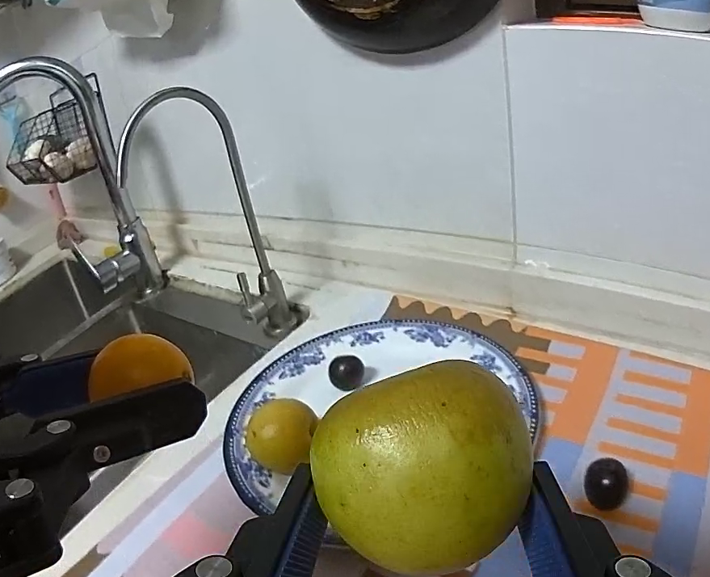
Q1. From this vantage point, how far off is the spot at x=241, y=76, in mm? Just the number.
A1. 511

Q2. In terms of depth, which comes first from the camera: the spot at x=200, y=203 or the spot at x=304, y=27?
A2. spot at x=304, y=27

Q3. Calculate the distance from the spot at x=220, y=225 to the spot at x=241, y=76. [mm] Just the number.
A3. 217

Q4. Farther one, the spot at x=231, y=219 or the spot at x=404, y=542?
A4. spot at x=231, y=219

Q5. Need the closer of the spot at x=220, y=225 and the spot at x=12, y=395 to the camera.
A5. spot at x=12, y=395

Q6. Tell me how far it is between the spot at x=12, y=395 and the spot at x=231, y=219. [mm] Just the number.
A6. 521

